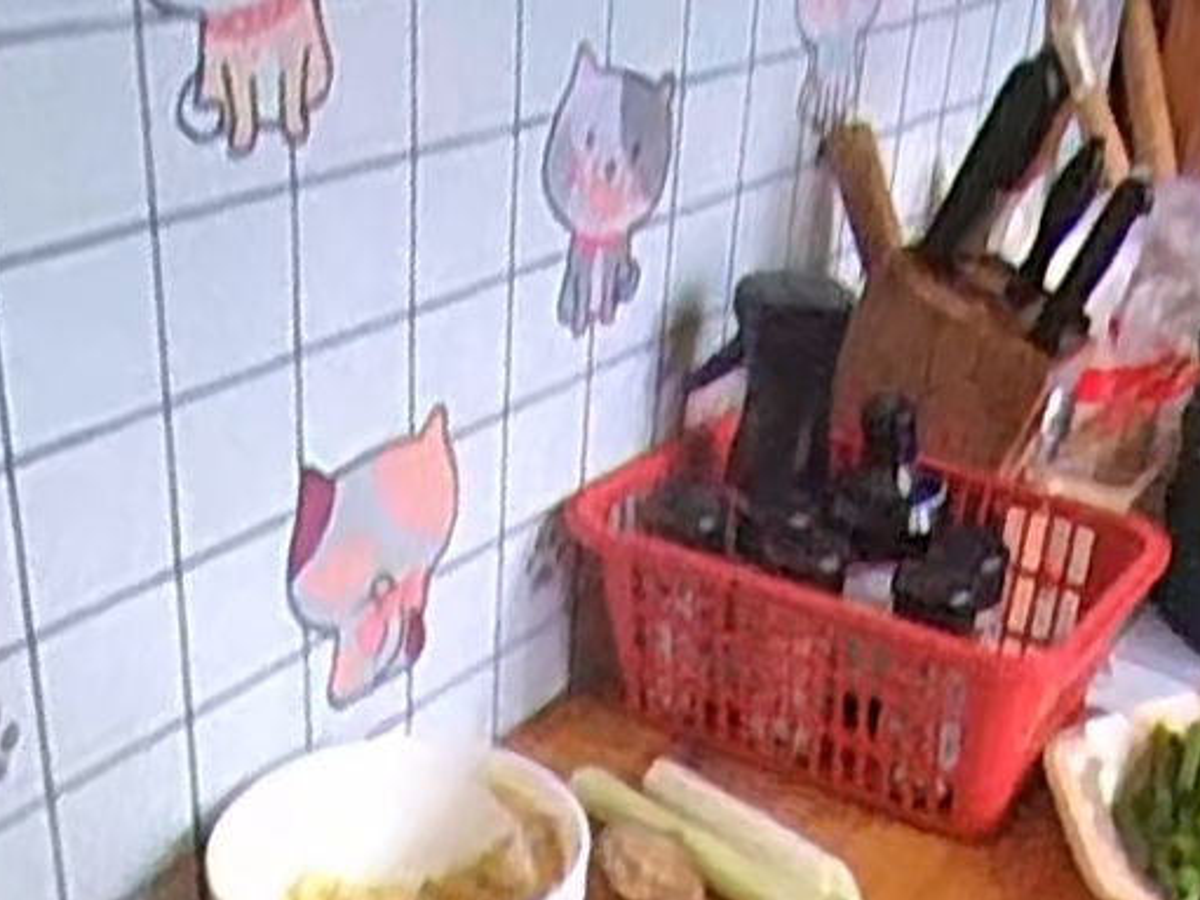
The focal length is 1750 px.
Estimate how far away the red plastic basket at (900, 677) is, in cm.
83.2
